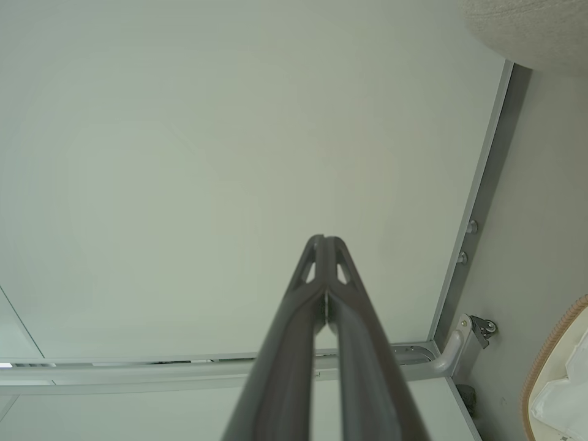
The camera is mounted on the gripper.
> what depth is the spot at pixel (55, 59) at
approx. 0.546 metres
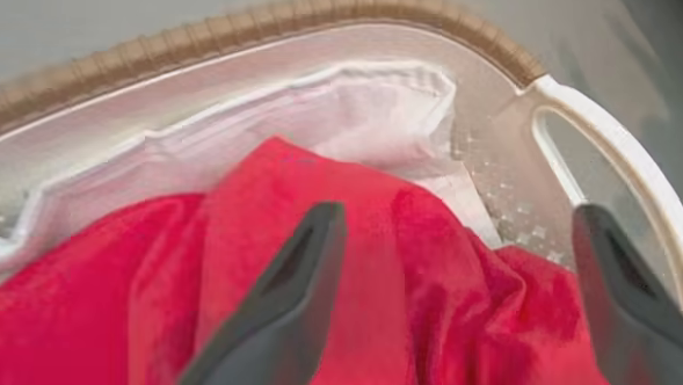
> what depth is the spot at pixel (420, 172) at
approx. 0.244 metres
